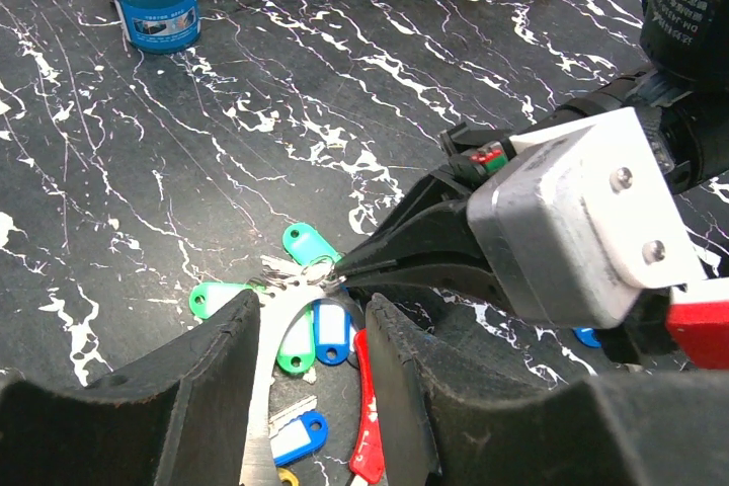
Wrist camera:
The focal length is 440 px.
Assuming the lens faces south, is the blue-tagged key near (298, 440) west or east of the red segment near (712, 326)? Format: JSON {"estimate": "east"}
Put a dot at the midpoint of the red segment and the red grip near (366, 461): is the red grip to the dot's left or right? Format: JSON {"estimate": "left"}
